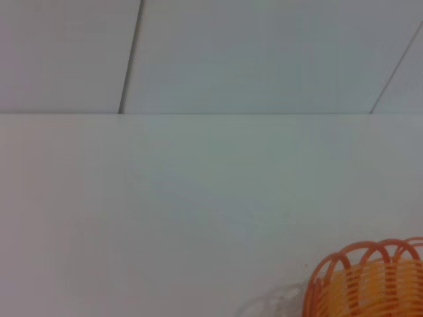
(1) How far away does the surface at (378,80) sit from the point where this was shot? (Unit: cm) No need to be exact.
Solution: 56cm.
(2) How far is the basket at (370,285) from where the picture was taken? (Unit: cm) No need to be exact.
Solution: 24cm.
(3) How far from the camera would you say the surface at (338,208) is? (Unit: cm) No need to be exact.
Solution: 36cm.
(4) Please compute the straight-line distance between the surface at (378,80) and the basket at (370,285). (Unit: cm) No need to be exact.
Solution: 40cm.
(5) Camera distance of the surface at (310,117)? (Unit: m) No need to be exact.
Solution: 0.52m.
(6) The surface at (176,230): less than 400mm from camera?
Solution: Yes.
